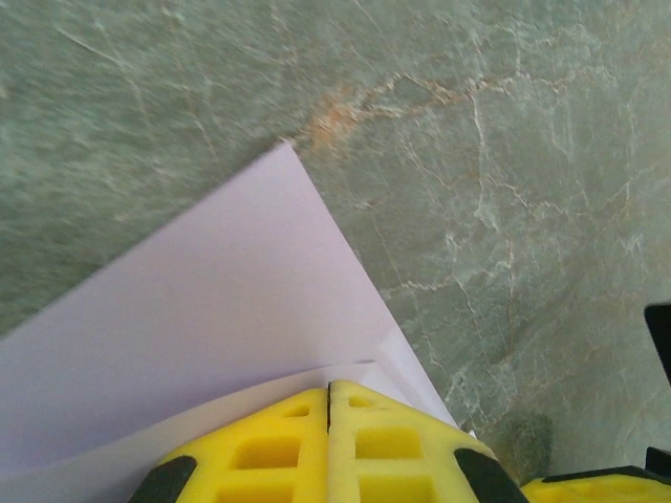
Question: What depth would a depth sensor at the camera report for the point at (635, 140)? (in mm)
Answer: 228 millimeters, roughly.

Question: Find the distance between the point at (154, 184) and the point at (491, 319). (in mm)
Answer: Estimated: 112 millimeters.

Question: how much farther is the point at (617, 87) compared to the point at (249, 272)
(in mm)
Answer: 127 millimeters, approximately.

